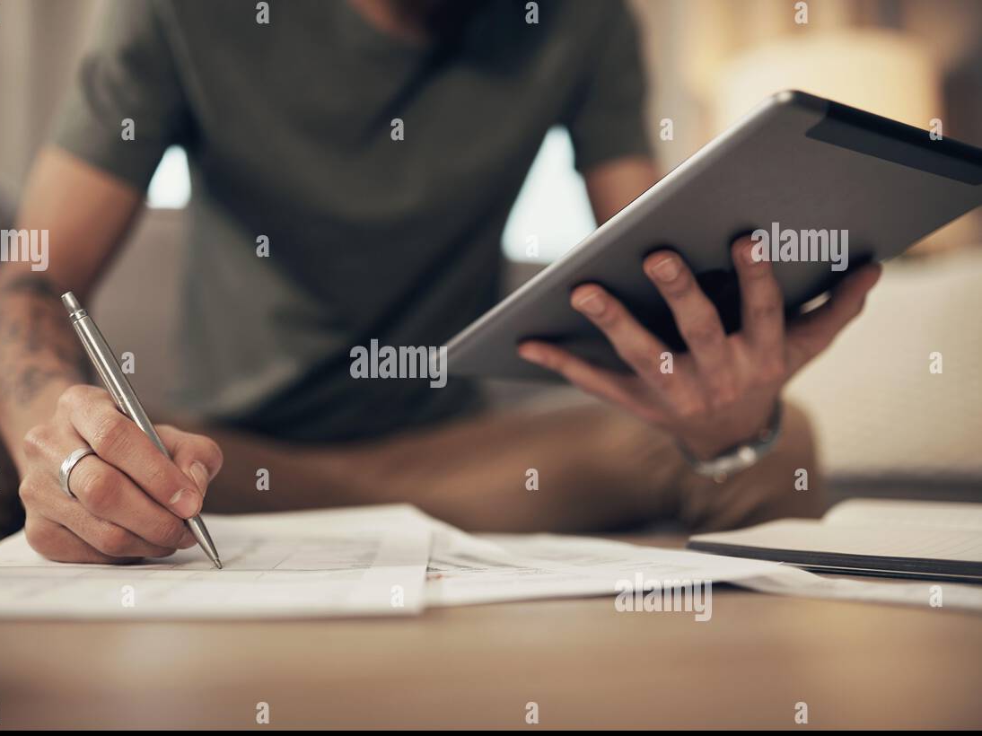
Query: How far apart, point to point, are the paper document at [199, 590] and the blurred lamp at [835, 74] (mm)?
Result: 1666 millimeters
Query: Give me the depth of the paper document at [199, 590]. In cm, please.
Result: 40.9 centimeters
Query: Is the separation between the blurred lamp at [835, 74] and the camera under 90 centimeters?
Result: no
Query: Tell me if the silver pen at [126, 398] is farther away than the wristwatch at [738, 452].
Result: no
